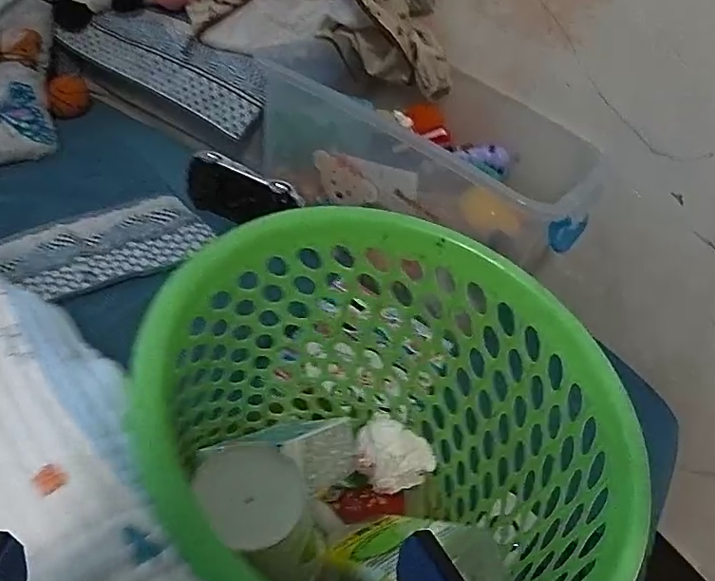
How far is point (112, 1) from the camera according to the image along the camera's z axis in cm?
95.6

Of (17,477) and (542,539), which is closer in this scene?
(17,477)

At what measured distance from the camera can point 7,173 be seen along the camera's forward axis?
2.680 ft

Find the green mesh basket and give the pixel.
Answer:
[602, 405]

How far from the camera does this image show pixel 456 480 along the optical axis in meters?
0.417

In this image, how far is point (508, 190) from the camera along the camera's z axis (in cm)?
58.8

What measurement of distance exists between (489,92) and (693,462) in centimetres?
67.0

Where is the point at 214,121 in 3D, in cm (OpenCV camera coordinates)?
(-21.1, -26.9, 87.5)

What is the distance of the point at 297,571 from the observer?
238 mm

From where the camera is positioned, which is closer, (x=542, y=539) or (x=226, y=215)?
(x=542, y=539)

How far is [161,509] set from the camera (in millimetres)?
185

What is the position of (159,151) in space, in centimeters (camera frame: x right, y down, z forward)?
(-33.1, -25.0, 95.8)

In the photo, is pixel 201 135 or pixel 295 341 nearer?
pixel 295 341

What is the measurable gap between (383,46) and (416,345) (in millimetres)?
609

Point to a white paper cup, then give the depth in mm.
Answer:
(250, 500), 237 mm

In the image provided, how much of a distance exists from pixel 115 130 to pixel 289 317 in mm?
796

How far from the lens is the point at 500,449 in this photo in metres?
0.384

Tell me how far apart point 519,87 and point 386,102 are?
21.8 centimetres

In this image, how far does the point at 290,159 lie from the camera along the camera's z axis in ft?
2.565
